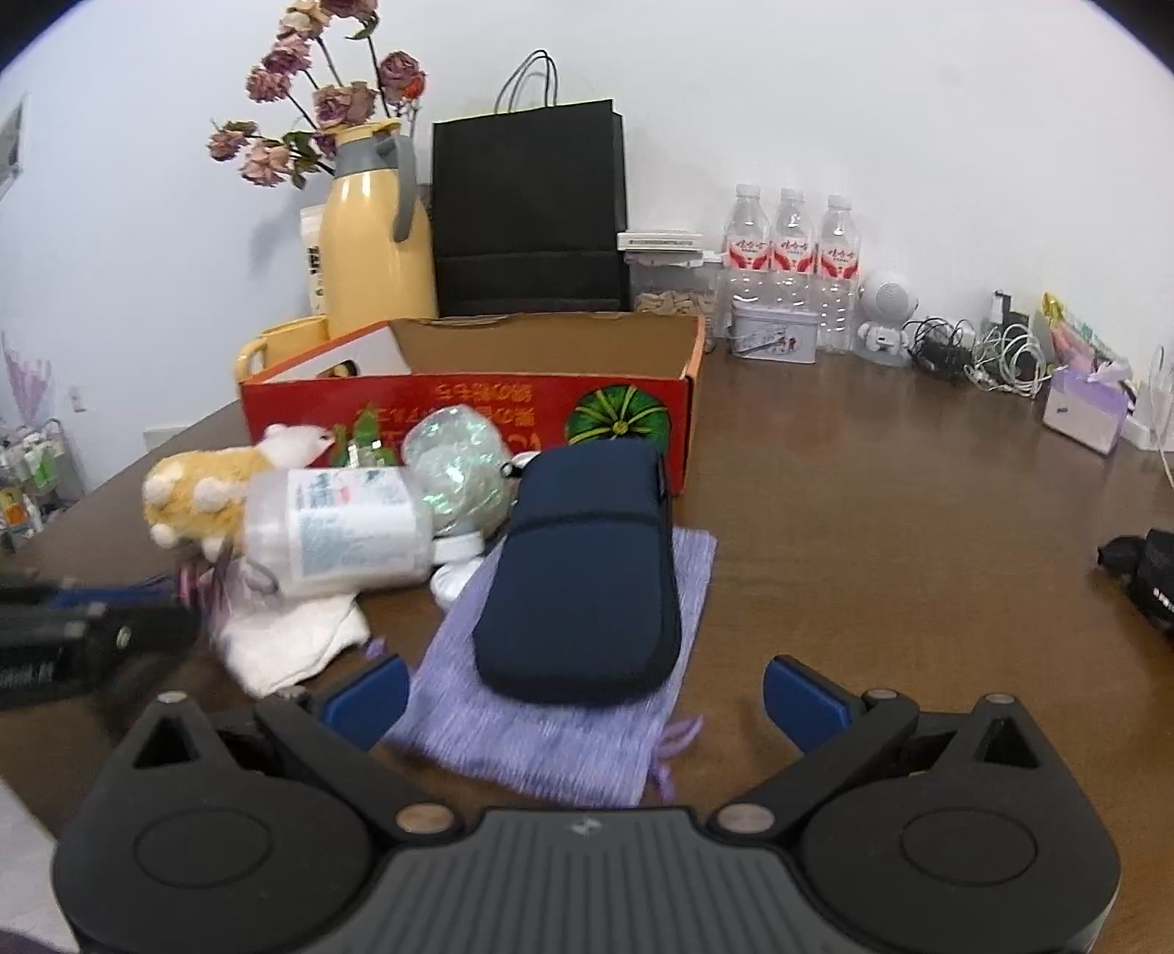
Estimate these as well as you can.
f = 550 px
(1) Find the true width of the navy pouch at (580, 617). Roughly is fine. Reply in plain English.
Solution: 7 centimetres wide.
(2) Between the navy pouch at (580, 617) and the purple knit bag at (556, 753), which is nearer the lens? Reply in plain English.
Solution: The purple knit bag is the nearer one.
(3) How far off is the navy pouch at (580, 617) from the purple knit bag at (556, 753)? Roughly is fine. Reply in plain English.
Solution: Looks like 5 centimetres.
